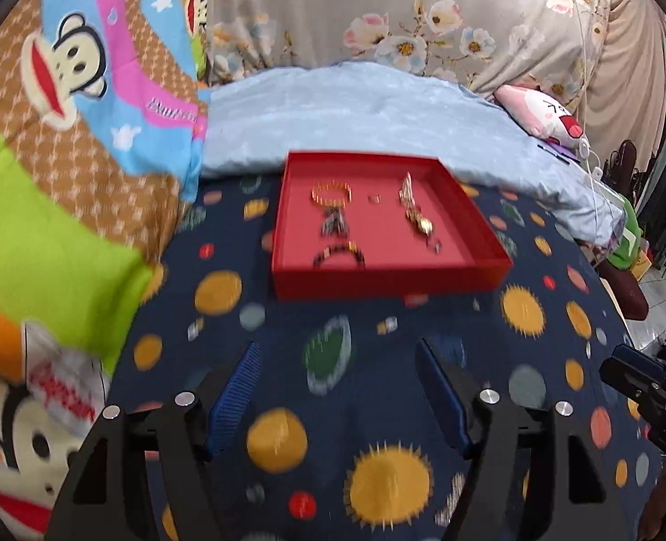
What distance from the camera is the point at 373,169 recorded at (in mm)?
413

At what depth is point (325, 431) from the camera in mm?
184

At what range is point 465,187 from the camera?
0.439 meters

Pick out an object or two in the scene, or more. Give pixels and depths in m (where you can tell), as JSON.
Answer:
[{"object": "shallow red rectangular tray", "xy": [380, 282], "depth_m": 0.249}, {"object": "pale blue quilt", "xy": [380, 110], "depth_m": 0.603}, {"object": "gold watch", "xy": [421, 223], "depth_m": 0.337}, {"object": "dark beaded bracelet", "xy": [339, 255]}, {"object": "bright cartoon-monkey blanket", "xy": [65, 156]}, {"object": "small gold ring", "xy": [373, 198]}]

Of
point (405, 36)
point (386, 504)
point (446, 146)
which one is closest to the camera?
point (386, 504)

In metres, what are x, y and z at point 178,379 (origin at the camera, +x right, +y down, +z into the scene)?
(-0.133, 0.094, 0.199)

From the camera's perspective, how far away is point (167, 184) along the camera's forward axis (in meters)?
0.319

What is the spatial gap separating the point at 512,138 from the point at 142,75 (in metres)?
1.008

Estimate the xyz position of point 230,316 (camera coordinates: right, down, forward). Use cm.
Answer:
(-9.7, 4.4, 24.7)

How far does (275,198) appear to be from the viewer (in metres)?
0.381

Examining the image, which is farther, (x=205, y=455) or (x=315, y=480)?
(x=315, y=480)

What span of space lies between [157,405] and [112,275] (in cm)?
13.7

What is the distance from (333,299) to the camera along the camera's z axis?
0.266 m

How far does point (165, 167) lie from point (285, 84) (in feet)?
2.139

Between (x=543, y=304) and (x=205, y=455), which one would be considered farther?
(x=543, y=304)

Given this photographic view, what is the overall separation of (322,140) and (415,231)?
23.5 centimetres

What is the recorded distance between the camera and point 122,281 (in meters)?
0.229

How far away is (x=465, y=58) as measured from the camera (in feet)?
2.715
